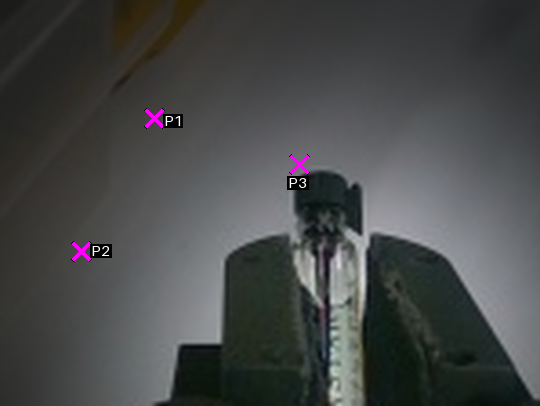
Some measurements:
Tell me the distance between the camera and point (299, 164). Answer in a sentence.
From the lens, point (299, 164) is about 13.8 inches away.

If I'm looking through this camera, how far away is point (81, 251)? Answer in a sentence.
Point (81, 251) sits 12.3 inches from the camera.

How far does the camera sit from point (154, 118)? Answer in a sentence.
The distance between the camera and point (154, 118) comes out to 13.9 inches.

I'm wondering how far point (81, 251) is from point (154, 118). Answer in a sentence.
Going straight from point (154, 118) to point (81, 251) covers 2.9 inches.

